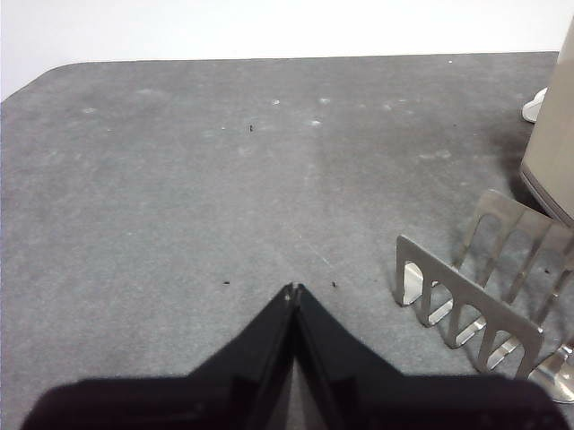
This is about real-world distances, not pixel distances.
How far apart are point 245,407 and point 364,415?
22mm

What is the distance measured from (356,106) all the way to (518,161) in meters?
0.210

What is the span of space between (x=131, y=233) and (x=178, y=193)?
62mm

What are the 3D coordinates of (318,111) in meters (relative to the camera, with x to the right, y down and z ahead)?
(0.032, -0.133, 0.520)

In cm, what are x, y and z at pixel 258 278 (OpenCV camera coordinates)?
(-2.4, 4.3, 28.1)

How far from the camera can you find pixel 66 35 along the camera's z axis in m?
0.682

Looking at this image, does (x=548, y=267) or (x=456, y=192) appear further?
(x=456, y=192)

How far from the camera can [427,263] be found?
0.214 metres

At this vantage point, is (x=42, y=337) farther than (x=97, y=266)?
No

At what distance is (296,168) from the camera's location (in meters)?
0.404

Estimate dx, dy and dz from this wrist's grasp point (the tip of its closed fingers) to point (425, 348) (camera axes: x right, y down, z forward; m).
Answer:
(0.074, 0.047, 0.110)

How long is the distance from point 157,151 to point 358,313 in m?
0.294

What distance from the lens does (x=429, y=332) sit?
0.242 m

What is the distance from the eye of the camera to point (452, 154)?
1.379 ft

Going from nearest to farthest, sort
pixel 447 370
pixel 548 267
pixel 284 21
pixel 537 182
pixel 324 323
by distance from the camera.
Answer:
pixel 324 323, pixel 447 370, pixel 548 267, pixel 537 182, pixel 284 21

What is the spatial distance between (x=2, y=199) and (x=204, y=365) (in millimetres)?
382

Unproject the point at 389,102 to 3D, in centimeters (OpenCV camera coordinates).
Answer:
(12.7, -15.0, 54.2)

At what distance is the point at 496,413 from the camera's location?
0.052m

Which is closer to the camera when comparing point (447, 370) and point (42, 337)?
point (447, 370)

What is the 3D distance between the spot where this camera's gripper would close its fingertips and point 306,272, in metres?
0.162

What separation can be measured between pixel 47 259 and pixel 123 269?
6.2 cm

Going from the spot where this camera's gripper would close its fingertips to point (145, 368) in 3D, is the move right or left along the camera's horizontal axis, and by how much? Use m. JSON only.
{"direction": "left", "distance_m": 0.083}

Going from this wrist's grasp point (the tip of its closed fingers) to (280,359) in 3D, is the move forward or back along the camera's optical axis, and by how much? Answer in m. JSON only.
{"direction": "back", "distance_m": 0.028}

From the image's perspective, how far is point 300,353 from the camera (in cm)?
10.9

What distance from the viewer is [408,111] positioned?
1.690 feet

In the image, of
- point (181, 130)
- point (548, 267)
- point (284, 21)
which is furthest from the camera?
point (284, 21)

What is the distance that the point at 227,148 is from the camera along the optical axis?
442 mm
